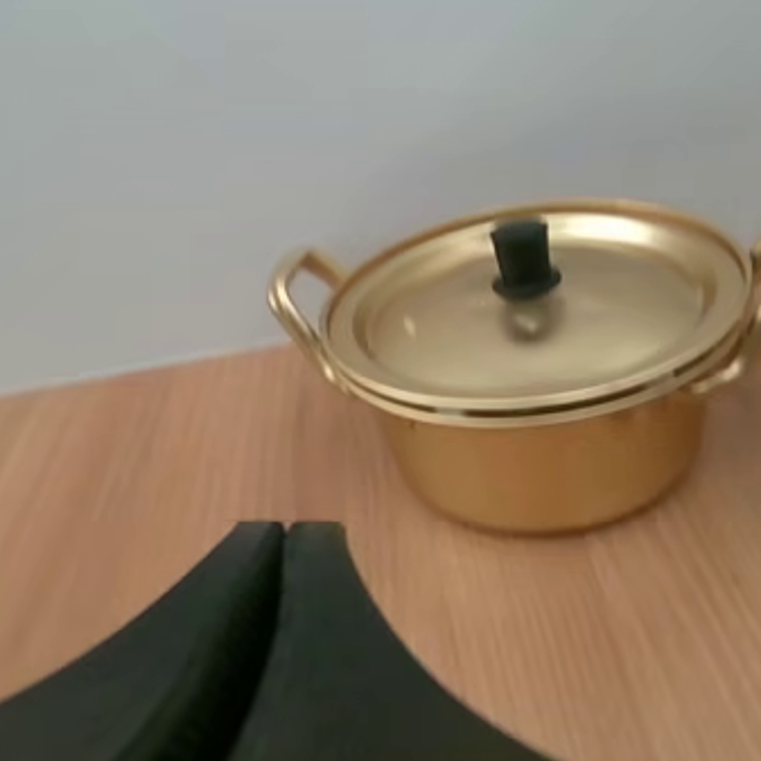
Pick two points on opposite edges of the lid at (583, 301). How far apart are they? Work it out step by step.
Actual size ≈ 16.0 cm
Edge pixels: (325, 334), (748, 281)
Apparent size = √((748 - 325)² + (334 - 281)²) = 426 px
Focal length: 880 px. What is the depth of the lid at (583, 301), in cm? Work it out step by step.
Distance from the camera = focal length · actual size / apparent size = 880 · 16.0 / 426 = 33.1 cm
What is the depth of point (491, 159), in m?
0.464
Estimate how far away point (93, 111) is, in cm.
44.3
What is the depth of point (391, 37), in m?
0.433
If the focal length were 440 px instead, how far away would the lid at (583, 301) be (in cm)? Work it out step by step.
Distance from the camera = focal length · actual size / apparent size = 440 · 16.0 / 426 = 16.5 cm
